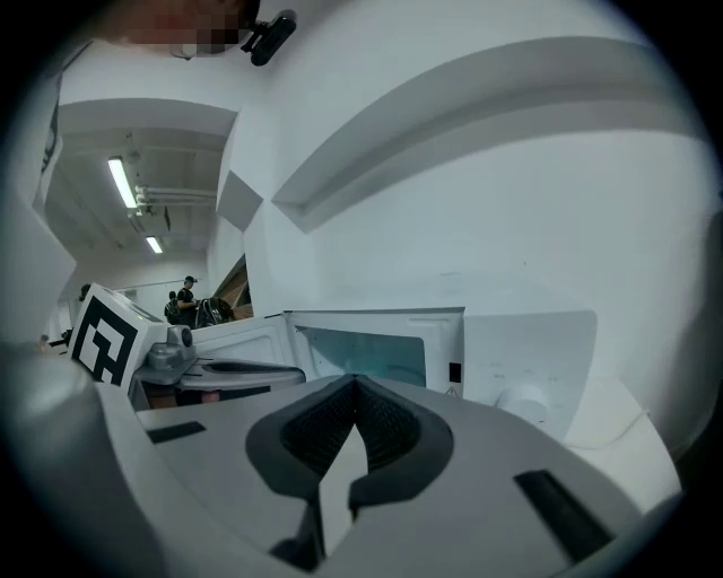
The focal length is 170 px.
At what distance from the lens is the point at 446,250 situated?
15.13 inches

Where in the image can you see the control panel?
[531,350]

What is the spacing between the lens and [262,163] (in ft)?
1.982

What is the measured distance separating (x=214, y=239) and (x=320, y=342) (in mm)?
3110

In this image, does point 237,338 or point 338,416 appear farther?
point 237,338

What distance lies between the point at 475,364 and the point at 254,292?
0.944 metres

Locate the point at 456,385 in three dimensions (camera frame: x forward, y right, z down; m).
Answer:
(0.141, 0.094, 0.094)

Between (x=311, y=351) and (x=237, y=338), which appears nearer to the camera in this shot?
(x=237, y=338)

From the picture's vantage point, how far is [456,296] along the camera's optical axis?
382 mm

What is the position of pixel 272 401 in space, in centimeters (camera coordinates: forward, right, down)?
(6.6, -4.1, 5.2)

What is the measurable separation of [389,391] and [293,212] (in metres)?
0.819

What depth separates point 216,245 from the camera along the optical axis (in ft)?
6.867

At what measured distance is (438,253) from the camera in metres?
0.399

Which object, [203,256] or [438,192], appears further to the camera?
[203,256]

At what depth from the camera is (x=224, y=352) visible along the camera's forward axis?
253mm

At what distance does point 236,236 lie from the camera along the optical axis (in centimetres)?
120.5

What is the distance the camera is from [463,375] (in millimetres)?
110

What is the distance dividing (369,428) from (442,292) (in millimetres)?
386
